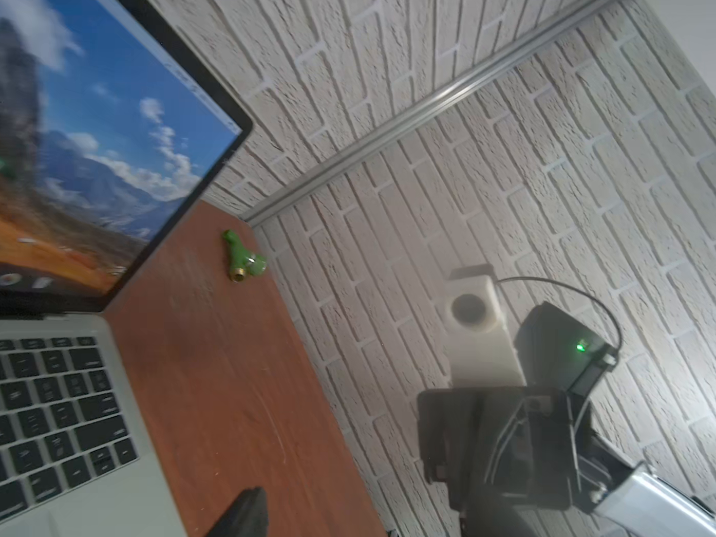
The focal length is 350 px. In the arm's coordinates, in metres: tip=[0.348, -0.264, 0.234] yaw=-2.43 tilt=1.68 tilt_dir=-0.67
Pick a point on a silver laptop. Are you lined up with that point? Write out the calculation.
Silver laptop: at (64, 128)
Going straight down, the gripper lands: below the picture
Error right in the picture: about -0.184 m
Error up in the picture: about 0.128 m
Picture right, in the arm's axes = (cos(yaw), sin(yaw)) = (cos(-2.43), sin(-2.43)) = (-0.757, -0.653)
Picture up, in the arm's axes = (-sin(yaw), cos(yaw)) = (0.653, -0.757)
Move = error right * picture right + error up * picture up = -0.184 * (-0.757, -0.653) + 0.128 * (0.653, -0.757) = (0.223, 0.023) m
Target = tip + move = (0.348, -0.264) + (0.223, 0.023) = (0.571, -0.241) m
Length of the move = sqrt(0.223^2 + 0.023^2) = 0.224 m
Lined up (within 0.02 m)? 0.224 >= 0.02, so no
